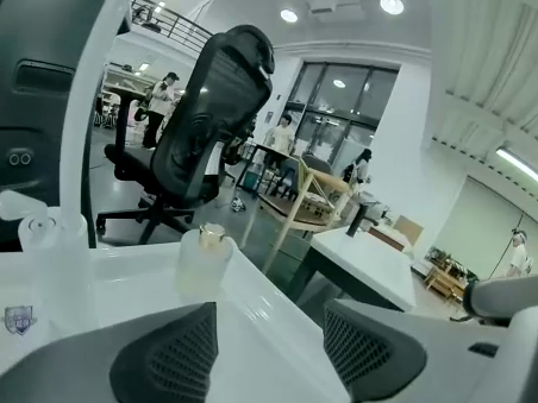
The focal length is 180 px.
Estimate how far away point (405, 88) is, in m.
3.308
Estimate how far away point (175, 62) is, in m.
3.525
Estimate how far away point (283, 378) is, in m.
0.166
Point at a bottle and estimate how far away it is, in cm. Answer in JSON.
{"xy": [205, 254], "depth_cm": 20.8}
